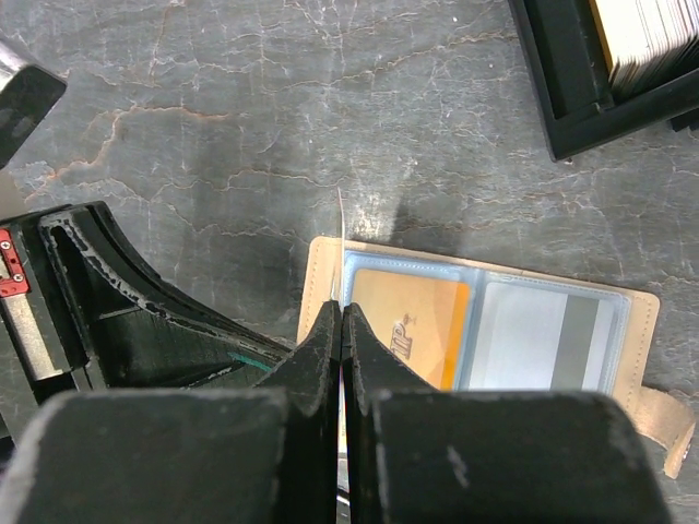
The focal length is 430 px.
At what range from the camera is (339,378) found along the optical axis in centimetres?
8.8

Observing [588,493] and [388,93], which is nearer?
[588,493]

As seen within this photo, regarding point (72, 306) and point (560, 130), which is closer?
point (72, 306)

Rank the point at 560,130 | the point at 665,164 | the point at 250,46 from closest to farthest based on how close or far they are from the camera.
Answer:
the point at 560,130
the point at 665,164
the point at 250,46

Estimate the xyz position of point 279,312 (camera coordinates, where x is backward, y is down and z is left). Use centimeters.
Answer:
(-24.3, 2.8, 3.9)

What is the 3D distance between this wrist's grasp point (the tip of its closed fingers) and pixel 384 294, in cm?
6.4

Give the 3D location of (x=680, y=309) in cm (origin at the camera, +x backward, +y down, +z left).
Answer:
(-18.6, 2.0, -14.6)

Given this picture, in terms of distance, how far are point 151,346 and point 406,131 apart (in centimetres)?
15.4

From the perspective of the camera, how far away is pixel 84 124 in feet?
0.905

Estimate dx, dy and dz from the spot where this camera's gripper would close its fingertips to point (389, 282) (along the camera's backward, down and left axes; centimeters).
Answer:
(-6.0, -0.8, -2.3)

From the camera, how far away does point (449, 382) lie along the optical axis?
8.15 inches

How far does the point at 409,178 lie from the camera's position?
217 millimetres

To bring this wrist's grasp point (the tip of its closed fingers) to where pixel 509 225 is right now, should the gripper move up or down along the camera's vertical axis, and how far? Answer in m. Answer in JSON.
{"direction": "up", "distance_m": 0.036}

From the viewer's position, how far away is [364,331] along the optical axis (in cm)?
11.7

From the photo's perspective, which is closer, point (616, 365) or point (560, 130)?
point (560, 130)

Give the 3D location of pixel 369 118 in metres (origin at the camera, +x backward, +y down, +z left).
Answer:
(-0.221, -0.075, -0.011)

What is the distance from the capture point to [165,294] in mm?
173

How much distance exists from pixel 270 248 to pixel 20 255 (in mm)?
128

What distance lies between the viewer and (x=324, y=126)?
0.228m

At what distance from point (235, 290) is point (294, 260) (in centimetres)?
4.2

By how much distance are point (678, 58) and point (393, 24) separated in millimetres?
126

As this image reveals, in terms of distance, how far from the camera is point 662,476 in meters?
0.192

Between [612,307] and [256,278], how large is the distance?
18.1 centimetres

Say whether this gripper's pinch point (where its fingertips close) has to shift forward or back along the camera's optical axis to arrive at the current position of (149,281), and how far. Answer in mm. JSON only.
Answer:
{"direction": "forward", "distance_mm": 23}

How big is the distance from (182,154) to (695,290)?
10.67 inches

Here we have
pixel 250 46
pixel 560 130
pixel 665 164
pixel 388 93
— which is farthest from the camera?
pixel 250 46

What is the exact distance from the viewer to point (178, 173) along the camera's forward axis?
0.843ft
